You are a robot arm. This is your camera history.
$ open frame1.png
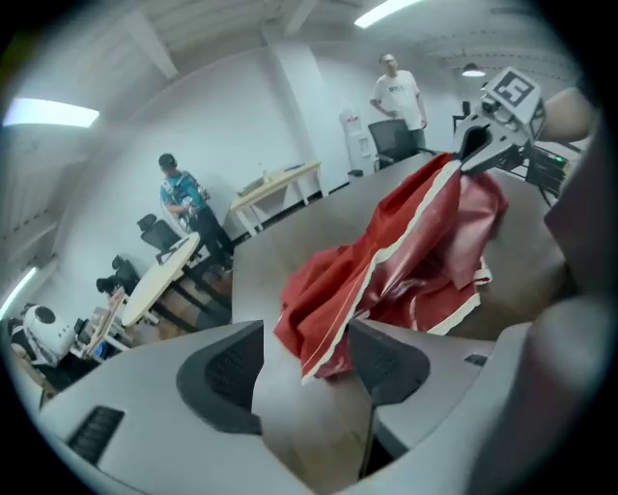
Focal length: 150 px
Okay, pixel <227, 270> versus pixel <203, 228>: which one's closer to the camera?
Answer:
pixel <203, 228>
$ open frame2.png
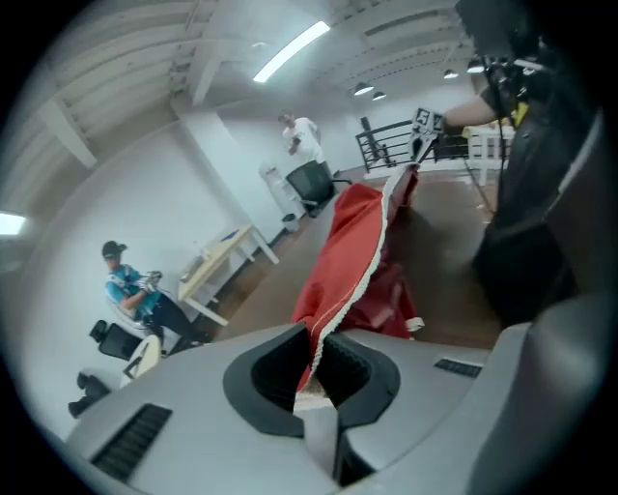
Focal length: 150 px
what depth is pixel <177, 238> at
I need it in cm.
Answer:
159 centimetres
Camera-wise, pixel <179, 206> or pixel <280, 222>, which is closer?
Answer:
pixel <179, 206>
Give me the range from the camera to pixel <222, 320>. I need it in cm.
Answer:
129 centimetres
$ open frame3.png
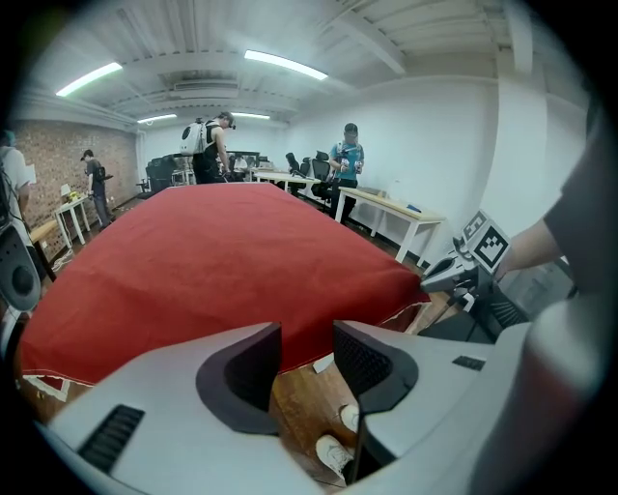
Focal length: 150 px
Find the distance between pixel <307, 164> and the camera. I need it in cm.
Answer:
363 centimetres
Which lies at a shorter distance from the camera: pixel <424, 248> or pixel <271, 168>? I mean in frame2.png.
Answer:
pixel <424, 248>
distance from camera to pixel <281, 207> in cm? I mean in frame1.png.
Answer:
243 centimetres
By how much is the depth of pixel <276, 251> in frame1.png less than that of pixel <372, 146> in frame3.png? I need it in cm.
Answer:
157 centimetres
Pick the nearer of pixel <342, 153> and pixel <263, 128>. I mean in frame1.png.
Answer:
pixel <263, 128>
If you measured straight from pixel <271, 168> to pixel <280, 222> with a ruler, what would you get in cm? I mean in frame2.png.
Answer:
101 centimetres
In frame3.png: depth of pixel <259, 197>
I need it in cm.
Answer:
64 centimetres
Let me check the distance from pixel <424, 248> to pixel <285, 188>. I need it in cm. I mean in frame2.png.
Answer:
256 centimetres
